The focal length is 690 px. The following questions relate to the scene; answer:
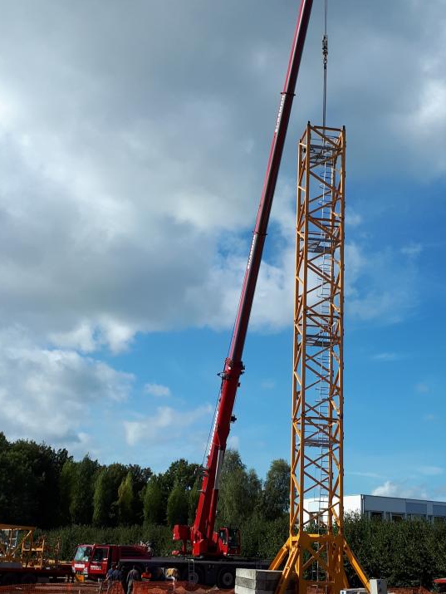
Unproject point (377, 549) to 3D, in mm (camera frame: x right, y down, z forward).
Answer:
(9449, 15439, 41387)

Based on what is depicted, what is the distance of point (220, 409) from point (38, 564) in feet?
51.5

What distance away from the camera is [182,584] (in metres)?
29.7

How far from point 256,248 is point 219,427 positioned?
7.89m

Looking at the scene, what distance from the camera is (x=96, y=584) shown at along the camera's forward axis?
3348cm

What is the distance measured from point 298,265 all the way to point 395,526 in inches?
1052

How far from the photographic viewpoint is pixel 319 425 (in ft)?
71.8

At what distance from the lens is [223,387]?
2982 cm

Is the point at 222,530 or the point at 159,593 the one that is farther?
the point at 222,530

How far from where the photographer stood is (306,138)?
23996 millimetres

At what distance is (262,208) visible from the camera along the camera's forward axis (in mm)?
29545

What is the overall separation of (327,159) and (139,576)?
20.5 meters

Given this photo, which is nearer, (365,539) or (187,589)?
(187,589)

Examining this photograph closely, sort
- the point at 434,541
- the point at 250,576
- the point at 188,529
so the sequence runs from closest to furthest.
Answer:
the point at 250,576, the point at 188,529, the point at 434,541

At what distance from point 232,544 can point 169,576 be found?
3937 millimetres

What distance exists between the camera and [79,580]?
35125 mm

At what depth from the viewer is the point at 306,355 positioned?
22.4 m

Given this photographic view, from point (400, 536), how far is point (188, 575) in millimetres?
16712

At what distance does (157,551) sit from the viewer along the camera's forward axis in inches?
2510

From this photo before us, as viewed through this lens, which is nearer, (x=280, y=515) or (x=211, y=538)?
(x=211, y=538)

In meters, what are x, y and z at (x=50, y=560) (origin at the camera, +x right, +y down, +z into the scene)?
(-10.03, 15.36, 40.51)

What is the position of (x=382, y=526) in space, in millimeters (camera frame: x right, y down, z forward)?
(10329, 14843, 43865)

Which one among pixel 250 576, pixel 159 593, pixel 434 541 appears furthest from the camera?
pixel 434 541
